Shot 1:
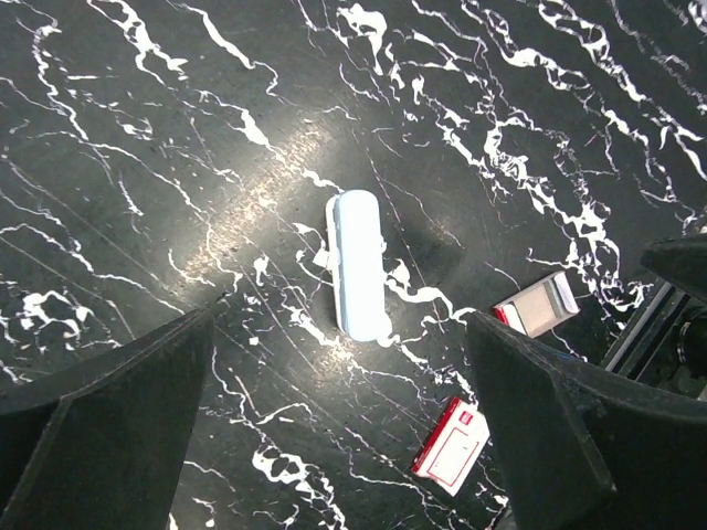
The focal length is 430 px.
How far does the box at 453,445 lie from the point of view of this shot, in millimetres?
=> 344 millimetres
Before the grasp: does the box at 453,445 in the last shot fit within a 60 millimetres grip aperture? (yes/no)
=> yes
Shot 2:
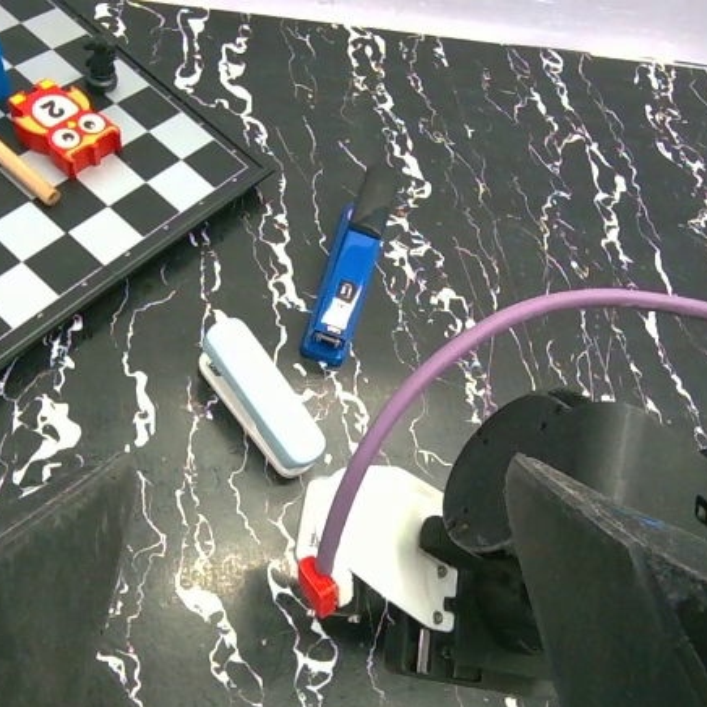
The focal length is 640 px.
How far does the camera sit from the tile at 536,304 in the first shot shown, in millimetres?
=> 370 millimetres
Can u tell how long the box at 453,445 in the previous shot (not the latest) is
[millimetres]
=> 66 millimetres
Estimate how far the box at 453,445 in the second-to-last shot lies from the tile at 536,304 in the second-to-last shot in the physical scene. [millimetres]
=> 138 millimetres
